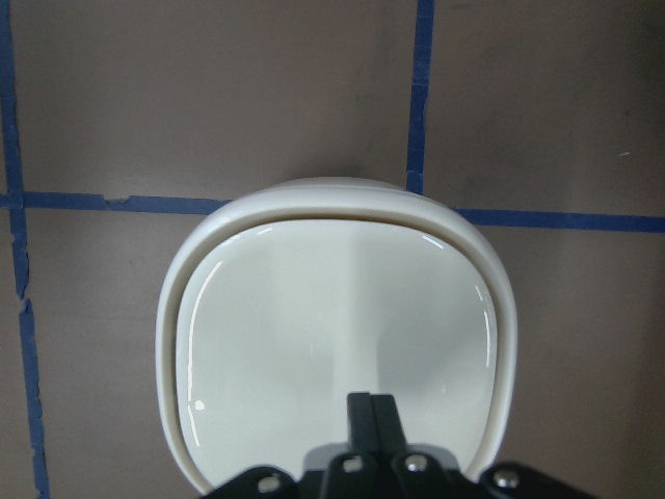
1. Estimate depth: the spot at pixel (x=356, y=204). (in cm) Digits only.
16.2
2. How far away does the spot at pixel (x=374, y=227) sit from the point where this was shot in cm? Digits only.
16.1
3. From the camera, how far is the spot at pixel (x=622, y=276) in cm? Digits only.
30.5
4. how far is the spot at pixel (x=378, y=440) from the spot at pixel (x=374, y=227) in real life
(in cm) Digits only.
6.7
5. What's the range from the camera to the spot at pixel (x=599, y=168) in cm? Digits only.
29.1
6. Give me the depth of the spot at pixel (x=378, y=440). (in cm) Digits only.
12.7
